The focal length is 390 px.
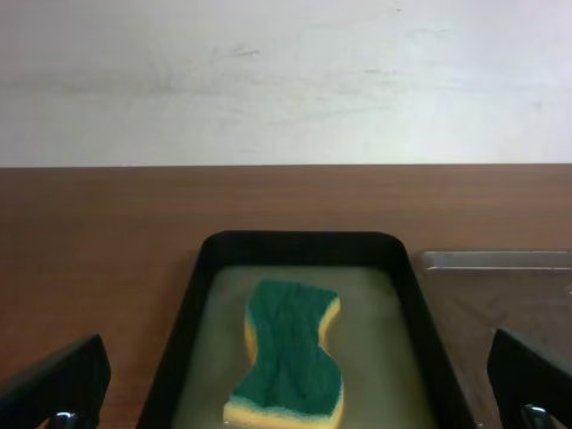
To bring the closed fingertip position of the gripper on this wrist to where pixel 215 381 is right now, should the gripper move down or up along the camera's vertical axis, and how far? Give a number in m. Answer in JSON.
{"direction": "down", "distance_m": 0.086}

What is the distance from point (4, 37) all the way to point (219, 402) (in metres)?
0.578

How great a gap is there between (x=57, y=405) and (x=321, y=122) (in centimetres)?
56.8

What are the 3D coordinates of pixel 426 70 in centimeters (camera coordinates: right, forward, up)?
(20.8, 56.6, 21.4)

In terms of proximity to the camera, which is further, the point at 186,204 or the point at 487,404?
the point at 186,204

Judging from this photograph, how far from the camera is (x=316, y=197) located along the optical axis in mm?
539

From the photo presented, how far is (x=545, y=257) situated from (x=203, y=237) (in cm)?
37.3

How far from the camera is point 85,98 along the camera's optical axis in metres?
0.585

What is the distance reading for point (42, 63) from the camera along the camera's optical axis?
0.561 m

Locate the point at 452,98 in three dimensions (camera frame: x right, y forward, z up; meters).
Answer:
(0.257, 0.586, 0.180)

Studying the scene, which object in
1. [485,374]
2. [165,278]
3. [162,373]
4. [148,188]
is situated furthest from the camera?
[148,188]

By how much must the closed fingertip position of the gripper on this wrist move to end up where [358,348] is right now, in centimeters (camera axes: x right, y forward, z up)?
(5.4, 20.7, -7.2)

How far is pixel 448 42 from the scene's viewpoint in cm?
54.7

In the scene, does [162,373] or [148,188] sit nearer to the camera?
[162,373]

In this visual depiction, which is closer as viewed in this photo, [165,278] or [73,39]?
[165,278]

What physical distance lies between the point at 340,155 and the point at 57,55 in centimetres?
43.7

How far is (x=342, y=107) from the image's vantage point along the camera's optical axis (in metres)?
0.594

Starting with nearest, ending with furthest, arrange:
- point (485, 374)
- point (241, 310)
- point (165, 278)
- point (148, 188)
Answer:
1. point (485, 374)
2. point (241, 310)
3. point (165, 278)
4. point (148, 188)

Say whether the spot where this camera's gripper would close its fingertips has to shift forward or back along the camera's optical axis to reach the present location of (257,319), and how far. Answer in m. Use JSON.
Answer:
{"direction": "forward", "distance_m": 0.196}

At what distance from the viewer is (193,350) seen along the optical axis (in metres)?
0.301

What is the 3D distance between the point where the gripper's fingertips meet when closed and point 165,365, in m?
0.188

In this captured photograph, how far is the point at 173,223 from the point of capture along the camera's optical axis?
0.480 m

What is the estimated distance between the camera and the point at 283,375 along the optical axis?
0.248 metres

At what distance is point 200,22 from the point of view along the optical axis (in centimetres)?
53.5

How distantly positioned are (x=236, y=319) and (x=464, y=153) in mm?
492

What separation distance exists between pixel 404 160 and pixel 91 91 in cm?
49.7

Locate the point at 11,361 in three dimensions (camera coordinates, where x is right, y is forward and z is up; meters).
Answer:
(-0.210, 0.301, -0.113)
